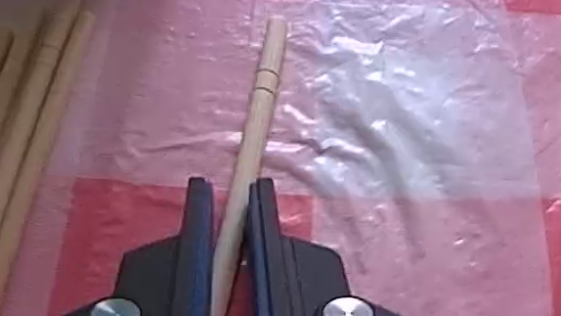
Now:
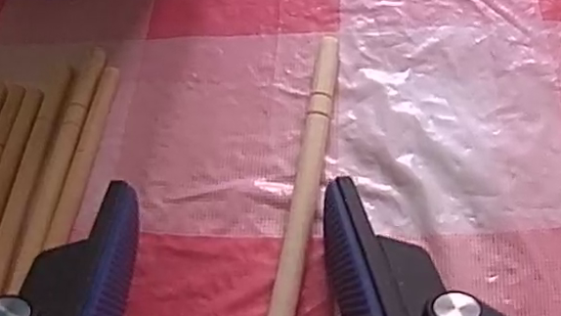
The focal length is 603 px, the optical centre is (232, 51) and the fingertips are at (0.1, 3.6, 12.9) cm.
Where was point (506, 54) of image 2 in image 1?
[473, 37]
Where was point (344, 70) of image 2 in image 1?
[320, 38]
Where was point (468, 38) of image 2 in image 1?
[438, 19]
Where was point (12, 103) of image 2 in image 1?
out of view
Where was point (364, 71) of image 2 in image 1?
[338, 40]
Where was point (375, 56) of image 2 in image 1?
[350, 26]
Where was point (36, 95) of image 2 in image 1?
[6, 35]
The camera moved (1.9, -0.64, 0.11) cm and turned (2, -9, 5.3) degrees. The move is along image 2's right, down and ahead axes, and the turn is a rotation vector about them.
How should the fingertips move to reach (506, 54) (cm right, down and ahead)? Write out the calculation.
In image 1: (473, 37)
Lens distortion: large, but it mostly cancels out here
Corrected for the turn = (473, 37) rotated by (-2, 9, -5.3) degrees = (589, 29)
Shift in x = 589 - 506 = 83 px
Pixels from centre = 589 - 232 = 357 px
Depth = (focal length * move right - pixels from centre * move ahead) / shift = (603 * 1.9 - 357 * 0.11) / 83 = (1145.7 - 39.27) / 83 = 1106.43 / 83 = 13.3 cm
Right of the camera ~ 6.6 cm
Down from the camera ~ 0.1 cm
From the fingertips = (right, down, depth) - fingertips = (6.6, 0.1, 13.3) - (0.1, 3.6, 12.9) = (6.5, -3.5, 0.4) cm
Is that point where the fingertips would close? no
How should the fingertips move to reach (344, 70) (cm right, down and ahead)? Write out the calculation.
In image 1: (320, 38)
Lens distortion: small
Corrected for the turn = (320, 38) rotated by (-2, 9, -5.3) degrees = (419, 46)
Shift in x = 419 - 344 = 75 px
Pixels from centre = 419 - 232 = 187 px
Depth = (focal length * move right - pixels from centre * move ahead) / shift = (603 * 1.9 - 187 * 0.11) / 75 = (1145.7 - 20.57) / 75 = 1125.13 / 75 = 15.0 cm
Right of the camera = (x - centre x) * depth / focal length = (344 - 232) * 15.0 / 603 = 2.8 cm
Down from the camera = (y - centre y) * depth / focal length = (70 - 51) * 15.0 / 603 = 0.5 cm
From the fingertips = (right, down, depth) - fingertips = (2.8, 0.5, 15.0) - (0.1, 3.6, 12.9) = (2.7, -3.1, 2.1) cm
Is that point where the fingertips would close? no
